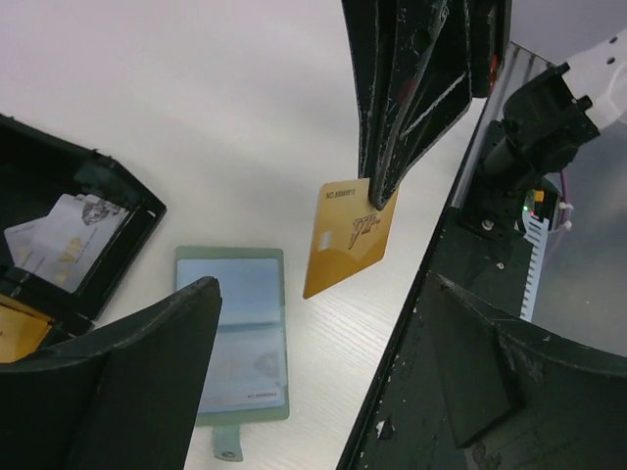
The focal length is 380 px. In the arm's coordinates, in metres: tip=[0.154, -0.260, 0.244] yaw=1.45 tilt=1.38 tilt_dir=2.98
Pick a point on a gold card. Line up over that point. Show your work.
Gold card: at (351, 230)
Spot straight below the gripper: (273, 374)
Gap right in the image ≈ 0.020 m
Gap up in the image ≈ 0.038 m
Image right, in the arm's axes = (cos(yaw), sin(yaw)) = (cos(1.45), sin(1.45)) = (0.121, 0.993)
Image up, in the arm's axes = (-sin(yaw), cos(yaw)) = (-0.993, 0.121)
Move = gap right * image right + gap up * image up = 0.020 * (0.121, 0.993) + 0.038 * (-0.993, 0.121) = (-0.035, 0.024) m
Goal = tip + move = (0.154, -0.260) + (-0.035, 0.024) = (0.119, -0.236) m
Distance to move = sqrt((-0.035)^2 + 0.024^2) = 0.042 m
Lined up already (within 0.02 m)? 0.042 >= 0.02, so no
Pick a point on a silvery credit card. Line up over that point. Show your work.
Silvery credit card: at (71, 239)
Spot straight below the gripper: (273, 374)
Gap right in the image ≈ -0.195 m
Gap up in the image ≈ 0.109 m
Image right, in the arm's axes = (cos(yaw), sin(yaw)) = (cos(1.45), sin(1.45)) = (0.121, 0.993)
Image up, in the arm's axes = (-sin(yaw), cos(yaw)) = (-0.993, 0.121)
Move = gap right * image right + gap up * image up = -0.195 * (0.121, 0.993) + 0.109 * (-0.993, 0.121) = (-0.132, -0.180) m
Goal = tip + move = (0.154, -0.260) + (-0.132, -0.180) = (0.022, -0.440) m
Distance to move = sqrt((-0.132)^2 + (-0.180)^2) = 0.223 m
Lined up already (within 0.02 m)? 0.223 >= 0.02, so no
